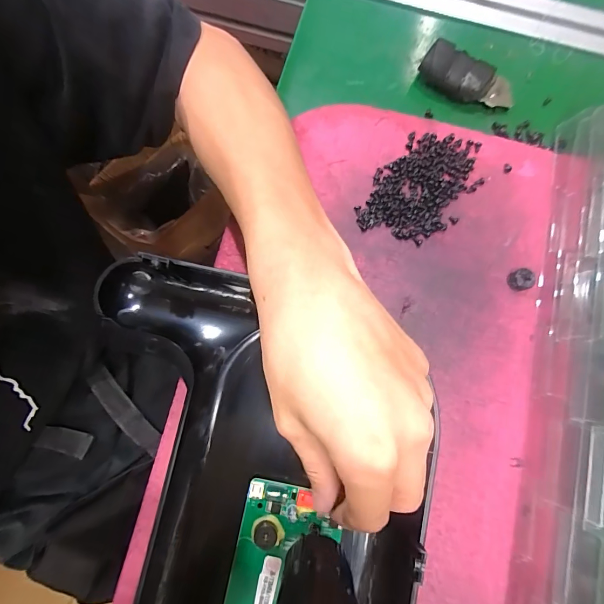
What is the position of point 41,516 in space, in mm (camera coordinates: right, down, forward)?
(-262, 216, 364)

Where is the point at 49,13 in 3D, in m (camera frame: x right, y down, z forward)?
(-0.134, -0.153, 0.192)

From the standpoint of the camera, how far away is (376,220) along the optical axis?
251 mm

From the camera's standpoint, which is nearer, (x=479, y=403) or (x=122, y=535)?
(x=479, y=403)

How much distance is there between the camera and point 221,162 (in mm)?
208

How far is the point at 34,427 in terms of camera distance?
1.066ft

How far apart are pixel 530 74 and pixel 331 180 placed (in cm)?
17.9

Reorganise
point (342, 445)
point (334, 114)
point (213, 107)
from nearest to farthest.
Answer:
1. point (342, 445)
2. point (213, 107)
3. point (334, 114)

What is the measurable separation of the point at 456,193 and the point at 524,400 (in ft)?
0.48

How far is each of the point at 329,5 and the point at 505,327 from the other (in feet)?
0.93

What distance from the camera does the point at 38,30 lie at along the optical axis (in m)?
0.19

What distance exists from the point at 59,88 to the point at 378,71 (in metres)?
0.22

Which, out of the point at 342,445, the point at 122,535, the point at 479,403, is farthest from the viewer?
the point at 122,535

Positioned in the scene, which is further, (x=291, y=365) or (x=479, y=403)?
(x=479, y=403)

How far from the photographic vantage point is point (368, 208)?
0.828ft

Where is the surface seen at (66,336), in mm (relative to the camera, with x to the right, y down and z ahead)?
(-206, 30, 316)

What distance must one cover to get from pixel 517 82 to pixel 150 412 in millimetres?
449

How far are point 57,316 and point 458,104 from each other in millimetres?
365

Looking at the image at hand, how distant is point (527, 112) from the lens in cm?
27.8

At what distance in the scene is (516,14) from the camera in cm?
29.2

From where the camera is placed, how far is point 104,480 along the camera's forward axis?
1.239ft

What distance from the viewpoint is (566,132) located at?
26.7cm

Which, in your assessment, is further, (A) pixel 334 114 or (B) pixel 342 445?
(A) pixel 334 114
